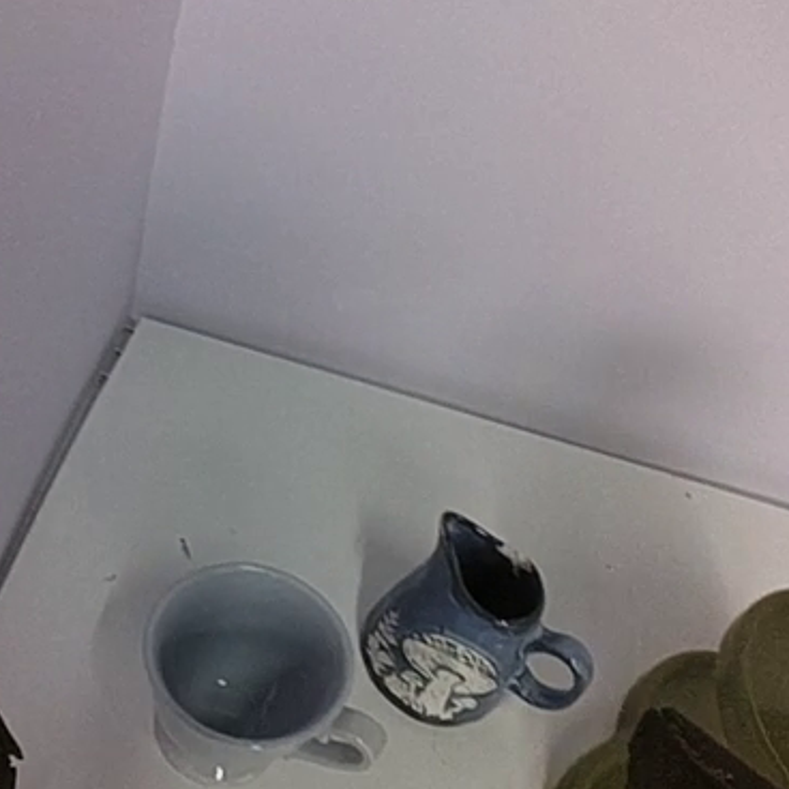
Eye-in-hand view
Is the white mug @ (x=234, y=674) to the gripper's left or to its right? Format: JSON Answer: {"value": "left"}
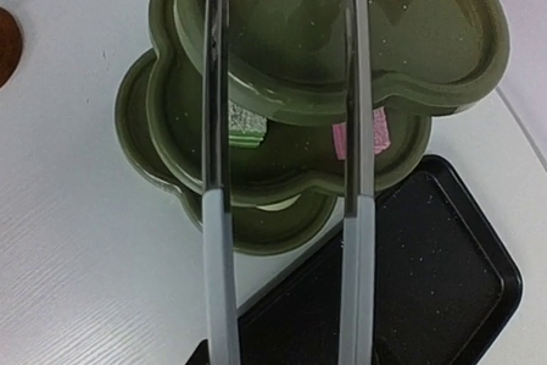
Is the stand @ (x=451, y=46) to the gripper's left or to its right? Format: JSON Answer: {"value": "right"}
